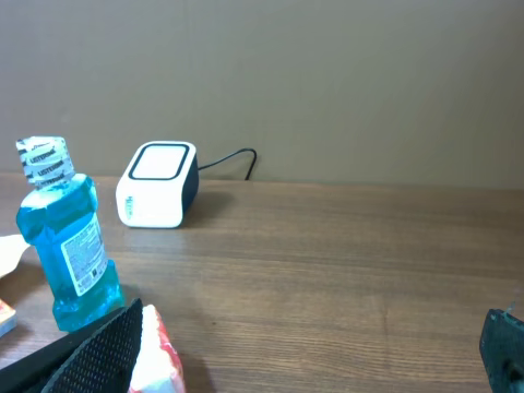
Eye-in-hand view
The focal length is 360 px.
Someone says the white barcode scanner is farther from the camera than the bottle seen at 56,217. Are they right?
yes
Would swinging the camera left bring the bottle seen at 56,217 closer to the middle of the image?
yes
A robot must reject the incorrect claim about distance to the camera. Which does it reject: the white barcode scanner is nearer or the bottle seen at 56,217 is nearer?
the white barcode scanner is nearer
